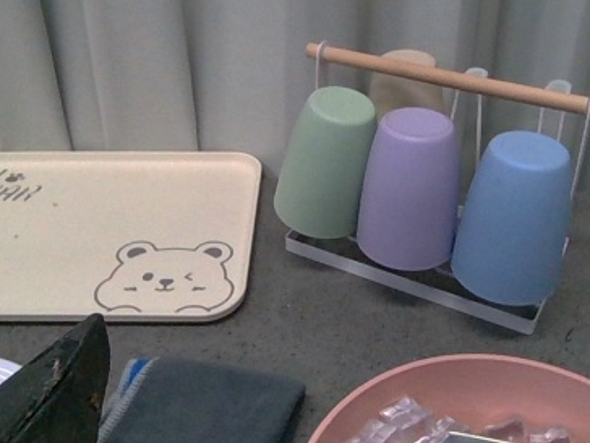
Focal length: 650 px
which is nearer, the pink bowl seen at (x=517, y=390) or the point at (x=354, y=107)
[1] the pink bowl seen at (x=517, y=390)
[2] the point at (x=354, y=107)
[1]
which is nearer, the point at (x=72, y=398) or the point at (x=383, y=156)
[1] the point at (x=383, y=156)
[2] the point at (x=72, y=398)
[2]
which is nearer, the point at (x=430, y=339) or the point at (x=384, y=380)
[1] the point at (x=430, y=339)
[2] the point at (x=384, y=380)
[2]
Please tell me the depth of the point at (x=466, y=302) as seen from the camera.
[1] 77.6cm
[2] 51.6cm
[2]
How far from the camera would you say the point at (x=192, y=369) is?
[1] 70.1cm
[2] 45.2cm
[2]
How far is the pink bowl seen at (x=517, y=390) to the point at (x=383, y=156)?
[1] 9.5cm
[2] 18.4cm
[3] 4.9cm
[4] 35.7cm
[2]
